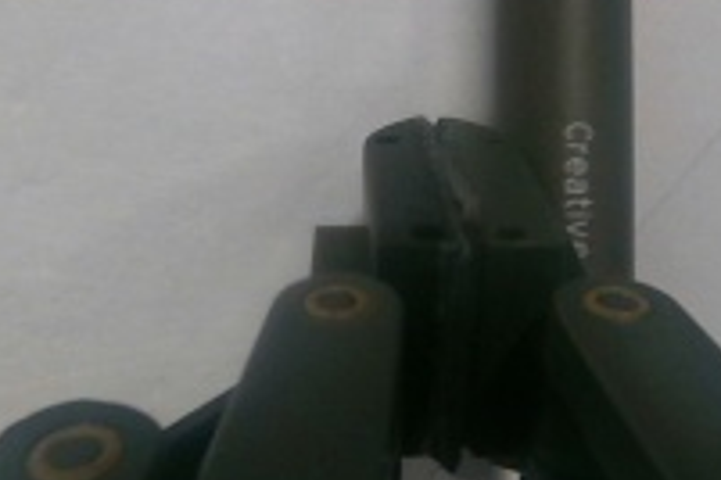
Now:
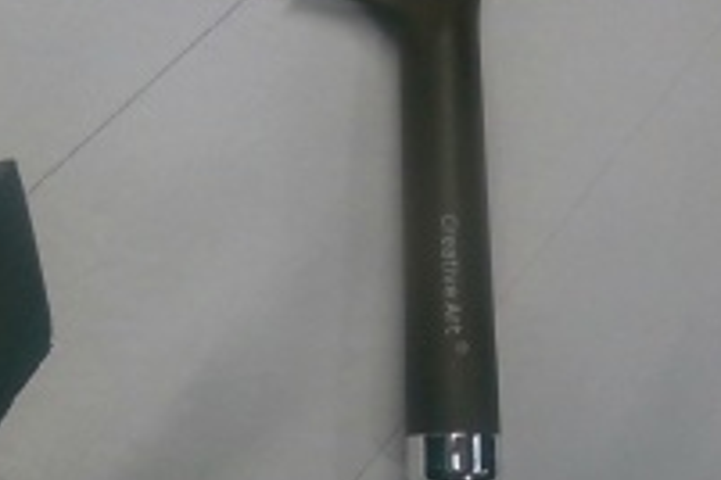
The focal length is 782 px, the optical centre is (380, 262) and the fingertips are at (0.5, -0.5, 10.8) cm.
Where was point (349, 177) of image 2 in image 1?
[412, 47]
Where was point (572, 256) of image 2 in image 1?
out of view
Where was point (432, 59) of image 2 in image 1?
out of view
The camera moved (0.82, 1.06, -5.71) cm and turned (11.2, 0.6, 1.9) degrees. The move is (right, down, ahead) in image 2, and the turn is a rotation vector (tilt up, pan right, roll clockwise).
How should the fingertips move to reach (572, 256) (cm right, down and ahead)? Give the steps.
Match in image 1: out of view, so can't triangulate
Depth by eye ≈ 18.4 cm
Right of the camera = (x − centre x) × depth / focal length = (572 − 380) × 18.4 / 782 = 4.5 cm
Down from the camera = (y − centre y) × depth / focal length = (256 − 262) × 18.4 / 782 = -0.1 cm
Offset = (right, down, depth) − fingertips = (4.5, -0.1, 18.4) − (0.5, -0.5, 10.8) = (4.0, 0.4, 7.6) cm
Between the fingers? no
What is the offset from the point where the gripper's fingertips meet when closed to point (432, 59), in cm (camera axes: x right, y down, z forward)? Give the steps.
Match in image 1: out of view, so can't triangulate
Depth by eye ≈ 17.3 cm
Right of the camera = (x − centre x) × depth / focal length = (432 − 380) × 17.3 / 782 = 1.2 cm
Down from the camera = (y − centre y) × depth / focal length = (59 − 262) × 17.3 / 782 = -4.5 cm
Offset = (right, down, depth) − fingertips = (1.2, -4.5, 17.3) − (0.5, -0.5, 10.8) = (0.7, -4.0, 6.5) cm
Between the fingers? no
